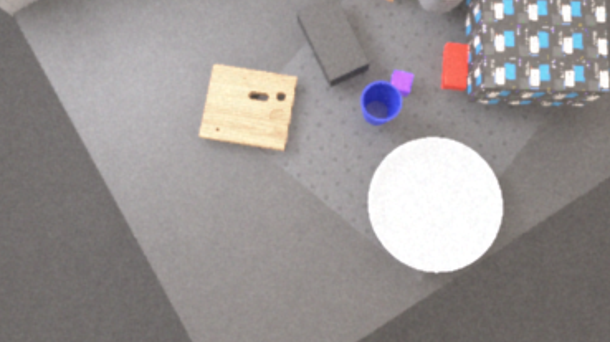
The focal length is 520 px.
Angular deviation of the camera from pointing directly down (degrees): 7°
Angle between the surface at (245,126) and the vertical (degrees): 90°
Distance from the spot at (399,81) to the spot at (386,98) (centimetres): 4 centimetres
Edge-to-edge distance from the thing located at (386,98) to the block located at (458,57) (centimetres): 10 centimetres
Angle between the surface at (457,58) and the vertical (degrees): 90°
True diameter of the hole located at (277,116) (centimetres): 3 centimetres
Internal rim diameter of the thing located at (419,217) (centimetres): 21 centimetres
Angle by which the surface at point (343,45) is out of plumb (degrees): 90°
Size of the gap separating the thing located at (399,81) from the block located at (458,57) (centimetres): 5 centimetres
